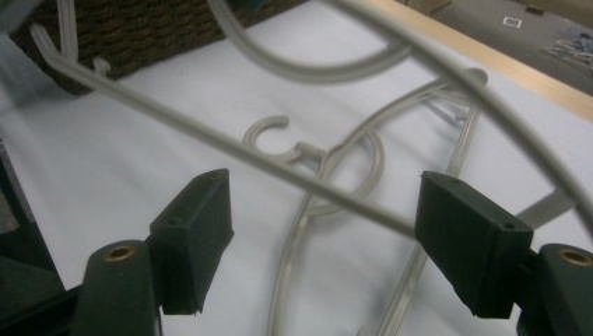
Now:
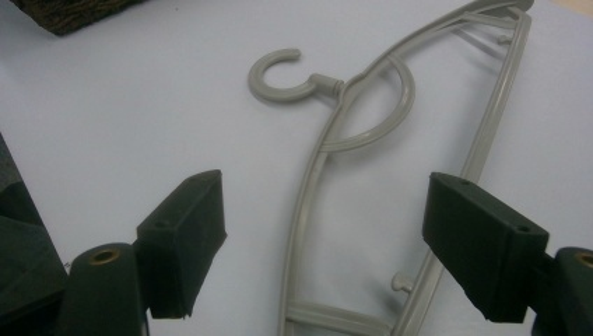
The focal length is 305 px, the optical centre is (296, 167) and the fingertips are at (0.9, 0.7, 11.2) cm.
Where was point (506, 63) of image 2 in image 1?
[464, 130]
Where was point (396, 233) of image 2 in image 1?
[364, 289]
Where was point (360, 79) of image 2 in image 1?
[339, 147]
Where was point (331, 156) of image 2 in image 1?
[312, 220]
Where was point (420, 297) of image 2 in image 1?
out of view
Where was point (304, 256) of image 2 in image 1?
[286, 308]
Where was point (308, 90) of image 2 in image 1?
[295, 156]
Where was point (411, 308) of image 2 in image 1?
out of view
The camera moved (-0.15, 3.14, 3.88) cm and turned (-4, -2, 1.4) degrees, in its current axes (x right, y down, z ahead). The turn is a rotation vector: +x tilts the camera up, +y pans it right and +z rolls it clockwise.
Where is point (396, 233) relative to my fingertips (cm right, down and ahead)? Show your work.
Match in image 1: (364, 289)
Lens distortion: small
Corrected for the turn = (364, 289) rotated by (4, 2, -1.4) degrees = (376, 264)
Parallax in y = 264 - 233 = 31 px
Pixels from centre = 264 - 167 = 97 px
Depth = (focal length × move down - pixels from centre × move ahead) / parallax = (305 × 3.14 - 97 × 3.88) / 31 = (957.7 - 376.36) / 31 = 581.34 / 31 = 18.8 cm
Right of the camera = (x - centre x) × depth / focal length = (396 - 296) × 18.8 / 305 = 6.2 cm
Down from the camera = (y - centre y) × depth / focal length = (233 - 167) × 18.8 / 305 = 4.1 cm
From the fingertips = (right, down, depth) - fingertips = (6.2, 4.1, 18.8) - (0.9, 0.7, 11.2) = (5.3, 3.4, 7.6) cm
Would the fingertips close on that exact spot? no
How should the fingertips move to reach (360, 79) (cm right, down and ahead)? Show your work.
Match in image 1: (339, 147)
Lens distortion: small
Corrected for the turn = (339, 147) rotated by (4, 2, -1.4) degrees = (349, 124)
Parallax in y = 124 - 79 = 45 px
Pixels from centre = 124 - 167 = -43 px
Depth = (focal length × move down - pixels from centre × move ahead) / parallax = (305 × 3.14 - (-43) × 3.88) / 45 = (957.7 - (-166.84)) / 45 = 1124.54 / 45 = 25.0 cm
Right of the camera = (x - centre x) × depth / focal length = (360 - 296) × 25.0 / 305 = 5.2 cm
Down from the camera = (y - centre y) × depth / focal length = (79 - 167) × 25.0 / 305 = -7.2 cm
From the fingertips = (right, down, depth) - fingertips = (5.2, -7.2, 25.0) - (0.9, 0.7, 11.2) = (4.3, -7.9, 13.8) cm
Would the fingertips close on that exact spot? no
